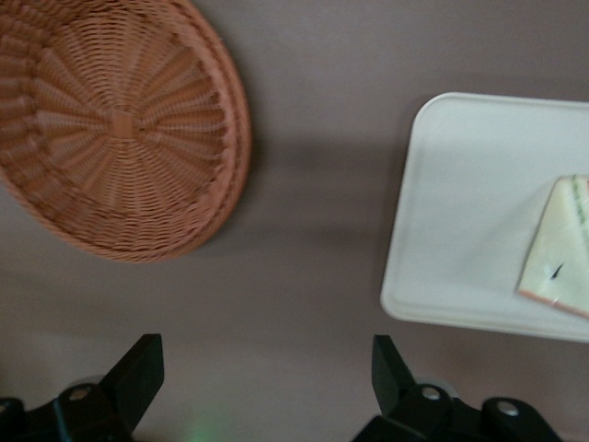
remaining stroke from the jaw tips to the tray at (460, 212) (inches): 9.3
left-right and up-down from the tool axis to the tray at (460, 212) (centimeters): right by 19.5 and up by 2.8
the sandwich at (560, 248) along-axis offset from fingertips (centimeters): 23.2
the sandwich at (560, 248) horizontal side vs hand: right
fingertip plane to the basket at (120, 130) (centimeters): 25.2
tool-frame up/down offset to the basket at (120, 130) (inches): up by 4.6
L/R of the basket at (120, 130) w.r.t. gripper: left
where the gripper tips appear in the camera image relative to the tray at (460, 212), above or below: below
